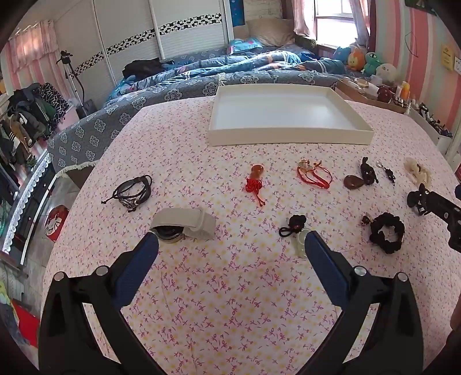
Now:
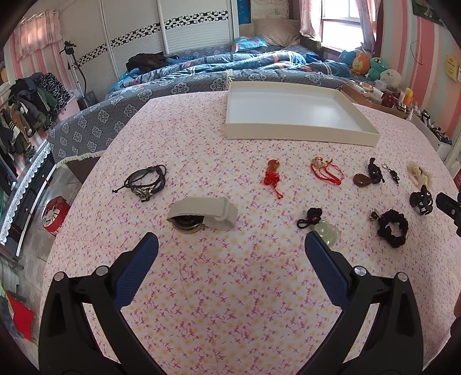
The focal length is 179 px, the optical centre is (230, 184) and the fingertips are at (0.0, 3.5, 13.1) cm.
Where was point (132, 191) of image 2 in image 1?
[120, 202]
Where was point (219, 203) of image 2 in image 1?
[195, 213]
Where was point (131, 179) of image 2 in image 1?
[120, 190]
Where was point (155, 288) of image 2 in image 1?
[139, 295]
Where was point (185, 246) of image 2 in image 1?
[167, 255]
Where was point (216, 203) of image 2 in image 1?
[193, 213]
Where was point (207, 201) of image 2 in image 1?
[185, 211]
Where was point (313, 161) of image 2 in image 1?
[300, 164]
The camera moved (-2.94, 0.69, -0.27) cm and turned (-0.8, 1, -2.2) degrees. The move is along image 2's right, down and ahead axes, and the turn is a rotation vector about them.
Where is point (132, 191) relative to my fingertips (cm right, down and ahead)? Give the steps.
Same point in image 1: (120, 202)
Lens distortion: too large to triangulate
Estimated depth ≈ 23.7 cm
Right of the camera ≈ -14.5 cm
Down from the camera ≈ 1.2 cm
Offset = (right, down, depth) - fingertips = (-14.5, 1.2, 23.7) - (0.0, 3.5, 13.1) = (-14.5, -2.3, 10.6) cm
Between the fingers? no
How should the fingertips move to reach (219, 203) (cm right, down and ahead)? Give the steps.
Same point in image 1: (195, 213)
Lens distortion: small
Corrected for the turn = (195, 213) rotated by (0.8, -1, 2.2) degrees = (191, 209)
Disparity in x = 191 - 219 = -28 px
Pixels from centre = 191 - 230 = -39 px
Depth = (focal length · move right - pixels from centre · move ahead) / disparity = (179 · (-2.94) - (-39) · (-0.27)) / (-28) = (-526.26 - 10.53) / (-28) = -536.79 / (-28) = 19.2 cm
Right of the camera = (x - centre x) · depth / focal length = (219 - 230) · 19.2 / 179 = -1.2 cm
Down from the camera = (y - centre y) · depth / focal length = (203 - 184) · 19.2 / 179 = 2.0 cm
Offset = (right, down, depth) - fingertips = (-1.2, 2.0, 19.2) - (0.0, 3.5, 13.1) = (-1.2, -1.5, 6.1) cm
Between the fingers? no
